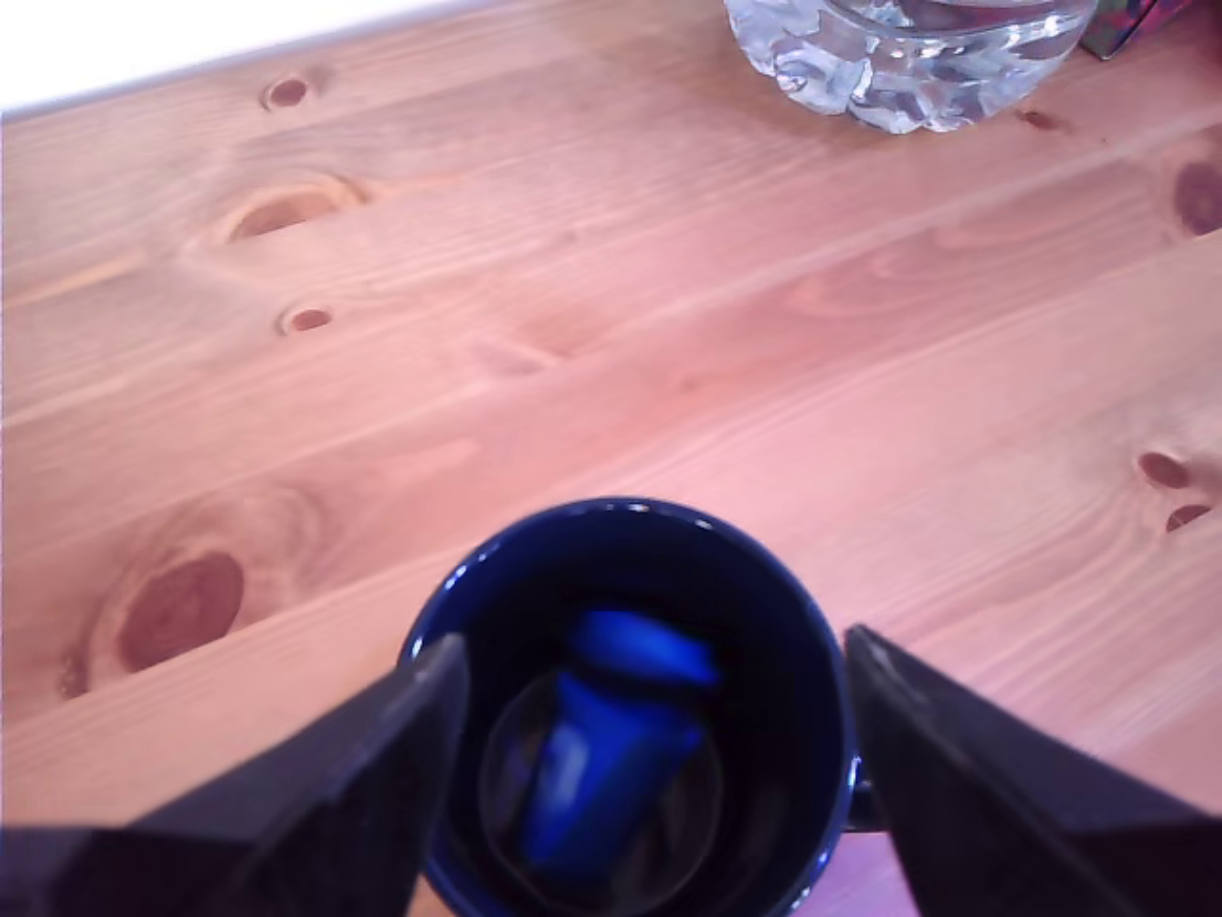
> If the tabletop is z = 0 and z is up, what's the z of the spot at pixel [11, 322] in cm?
The spot at pixel [11, 322] is 0.0 centimetres above the tabletop.
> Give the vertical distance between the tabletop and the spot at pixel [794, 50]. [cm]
Relative to the tabletop, the height of the spot at pixel [794, 50] is 2.6 centimetres.
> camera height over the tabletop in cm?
The camera is 24.5 centimetres above the tabletop.
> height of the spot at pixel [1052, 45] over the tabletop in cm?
Relative to the tabletop, the height of the spot at pixel [1052, 45] is 4.1 centimetres.
